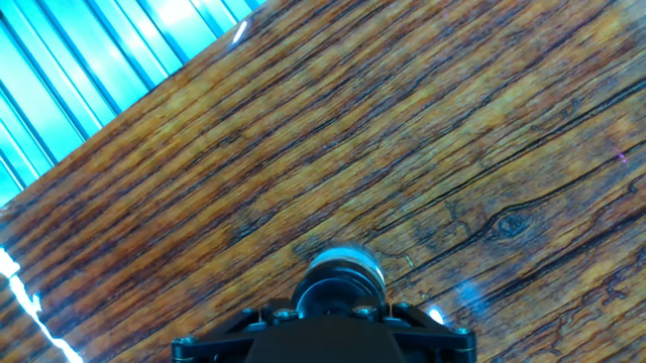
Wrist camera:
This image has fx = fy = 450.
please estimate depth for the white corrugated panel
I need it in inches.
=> approximately 17.1 in
